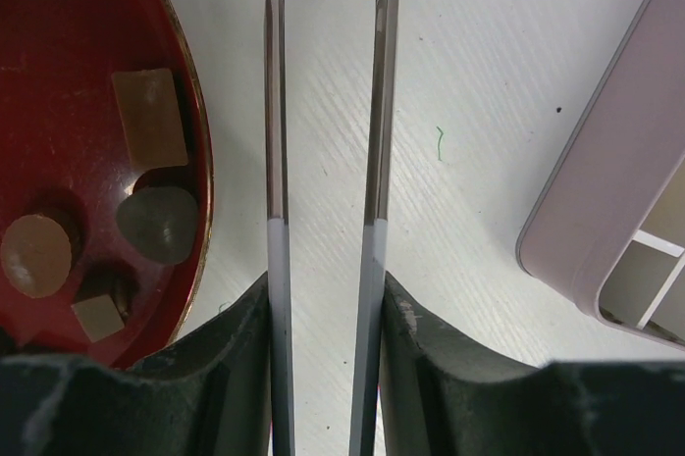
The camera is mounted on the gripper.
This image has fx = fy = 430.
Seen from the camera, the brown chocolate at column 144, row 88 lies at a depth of 0.152 m.
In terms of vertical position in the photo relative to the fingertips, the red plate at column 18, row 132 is further up.
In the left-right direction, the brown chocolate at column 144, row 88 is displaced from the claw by 0.066 m left.
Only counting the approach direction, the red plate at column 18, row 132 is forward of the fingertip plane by 0.050 m.
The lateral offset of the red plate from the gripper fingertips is 0.119 m left.
